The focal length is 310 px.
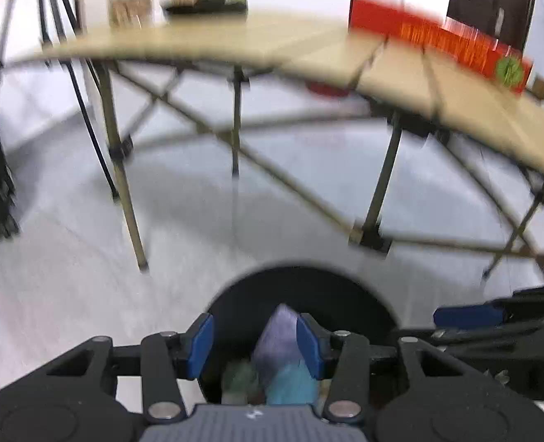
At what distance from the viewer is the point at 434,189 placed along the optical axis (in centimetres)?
101.8

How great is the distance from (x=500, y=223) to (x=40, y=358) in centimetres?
145.0

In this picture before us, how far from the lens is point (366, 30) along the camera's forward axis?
42.8 centimetres

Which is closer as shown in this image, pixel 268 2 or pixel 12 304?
pixel 12 304

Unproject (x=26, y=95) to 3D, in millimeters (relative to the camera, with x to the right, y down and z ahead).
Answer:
(-944, -520, 843)

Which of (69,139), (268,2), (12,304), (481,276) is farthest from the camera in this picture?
(268,2)

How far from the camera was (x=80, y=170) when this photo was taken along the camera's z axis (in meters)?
0.91

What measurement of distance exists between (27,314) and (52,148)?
81.3 centimetres

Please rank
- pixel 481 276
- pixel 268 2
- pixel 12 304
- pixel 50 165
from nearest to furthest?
pixel 12 304, pixel 481 276, pixel 50 165, pixel 268 2

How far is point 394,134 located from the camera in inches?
16.24

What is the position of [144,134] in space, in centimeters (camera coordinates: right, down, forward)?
(-49.1, -34.4, 109.4)

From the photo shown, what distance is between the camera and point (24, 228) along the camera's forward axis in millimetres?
693

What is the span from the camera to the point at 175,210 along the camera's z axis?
0.80 m

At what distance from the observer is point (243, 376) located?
16.09 inches

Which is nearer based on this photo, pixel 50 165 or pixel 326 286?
pixel 326 286

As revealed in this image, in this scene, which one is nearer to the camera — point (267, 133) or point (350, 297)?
point (350, 297)

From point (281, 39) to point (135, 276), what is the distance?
56.7cm

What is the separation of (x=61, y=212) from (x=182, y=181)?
1.263 ft

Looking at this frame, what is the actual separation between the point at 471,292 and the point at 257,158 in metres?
0.70

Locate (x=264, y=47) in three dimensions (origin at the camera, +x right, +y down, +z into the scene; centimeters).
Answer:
(-0.5, -14.6, 22.9)

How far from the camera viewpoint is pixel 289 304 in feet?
1.31

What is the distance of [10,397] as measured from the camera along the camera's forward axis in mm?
41

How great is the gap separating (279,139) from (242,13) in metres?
0.69
